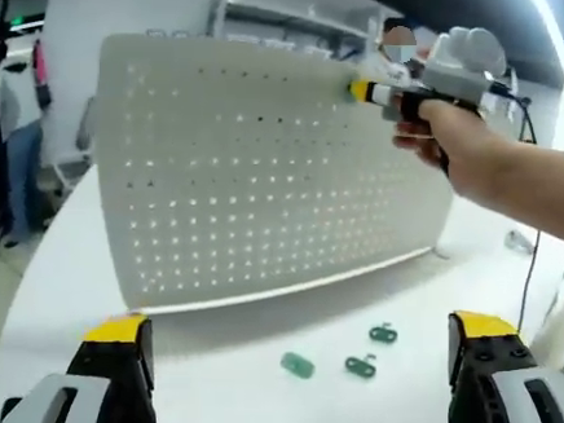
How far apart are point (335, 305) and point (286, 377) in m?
0.167

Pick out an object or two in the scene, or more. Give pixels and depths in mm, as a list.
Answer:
- white bench [242,405]: 260 mm
- white perforated mounting plate [268,179]: 354 mm

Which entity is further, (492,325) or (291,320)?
(291,320)

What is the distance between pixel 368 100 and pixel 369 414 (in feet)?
1.250

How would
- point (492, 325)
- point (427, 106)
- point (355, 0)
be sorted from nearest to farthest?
point (492, 325), point (427, 106), point (355, 0)

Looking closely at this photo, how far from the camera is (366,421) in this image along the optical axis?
24.4 centimetres

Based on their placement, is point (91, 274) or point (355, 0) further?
point (355, 0)

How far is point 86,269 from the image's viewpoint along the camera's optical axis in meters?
0.411

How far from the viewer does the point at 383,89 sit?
0.255 meters

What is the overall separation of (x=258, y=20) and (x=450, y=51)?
2.641m

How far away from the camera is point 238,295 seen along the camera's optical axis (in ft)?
1.385

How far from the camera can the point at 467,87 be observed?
179mm

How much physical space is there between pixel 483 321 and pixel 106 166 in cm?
34.2

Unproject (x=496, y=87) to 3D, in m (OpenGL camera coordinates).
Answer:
(0.196, 0.110, -0.175)

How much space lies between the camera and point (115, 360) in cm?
6.9

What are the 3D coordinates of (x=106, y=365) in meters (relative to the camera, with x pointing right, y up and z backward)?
(-0.057, -0.050, -0.065)

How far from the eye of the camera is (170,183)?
301 mm

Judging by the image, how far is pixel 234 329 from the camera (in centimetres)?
37.2
